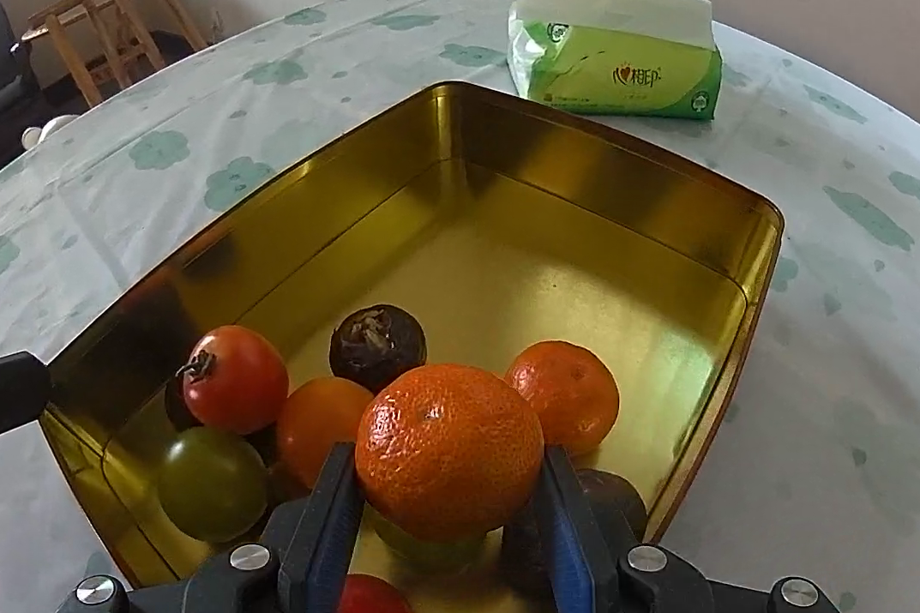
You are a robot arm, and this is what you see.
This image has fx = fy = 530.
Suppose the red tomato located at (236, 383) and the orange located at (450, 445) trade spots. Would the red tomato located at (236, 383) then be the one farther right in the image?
yes

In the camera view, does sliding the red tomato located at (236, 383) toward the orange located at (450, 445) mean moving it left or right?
right

